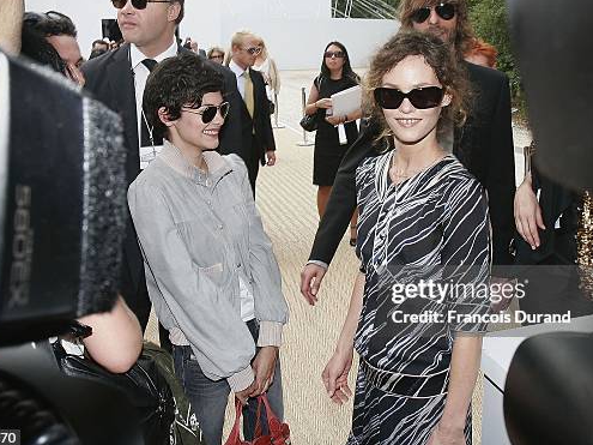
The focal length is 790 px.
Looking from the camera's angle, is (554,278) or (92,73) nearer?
(554,278)

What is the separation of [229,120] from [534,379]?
8.58ft

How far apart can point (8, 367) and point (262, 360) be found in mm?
1753

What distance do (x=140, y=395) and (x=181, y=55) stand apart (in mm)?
1237

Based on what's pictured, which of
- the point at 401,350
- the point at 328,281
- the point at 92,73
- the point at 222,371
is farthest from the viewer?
the point at 328,281

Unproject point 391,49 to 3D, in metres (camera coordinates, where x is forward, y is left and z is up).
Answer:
(1.92, -0.23, 0.42)

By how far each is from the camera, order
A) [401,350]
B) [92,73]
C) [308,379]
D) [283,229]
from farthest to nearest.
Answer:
[283,229] → [308,379] → [92,73] → [401,350]

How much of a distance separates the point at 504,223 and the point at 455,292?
3.33 ft

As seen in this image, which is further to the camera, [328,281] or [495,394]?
[328,281]

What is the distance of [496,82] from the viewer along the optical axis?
2567 millimetres

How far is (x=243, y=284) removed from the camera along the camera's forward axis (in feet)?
7.53

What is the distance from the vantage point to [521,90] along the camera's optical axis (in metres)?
0.48

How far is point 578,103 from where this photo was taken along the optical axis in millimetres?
411

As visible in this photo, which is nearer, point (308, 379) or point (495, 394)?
point (495, 394)

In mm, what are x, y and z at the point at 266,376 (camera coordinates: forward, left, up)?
(2300, 87, -446)

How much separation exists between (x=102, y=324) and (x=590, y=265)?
1.69 meters

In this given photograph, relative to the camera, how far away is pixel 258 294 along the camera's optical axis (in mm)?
2303

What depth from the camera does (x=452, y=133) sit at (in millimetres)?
2293

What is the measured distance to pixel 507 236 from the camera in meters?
2.61

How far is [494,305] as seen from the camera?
2.37 meters

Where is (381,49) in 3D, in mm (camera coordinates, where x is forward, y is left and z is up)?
(1962, -212, 429)

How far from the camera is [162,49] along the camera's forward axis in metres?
3.04

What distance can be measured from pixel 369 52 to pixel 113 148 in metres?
1.76
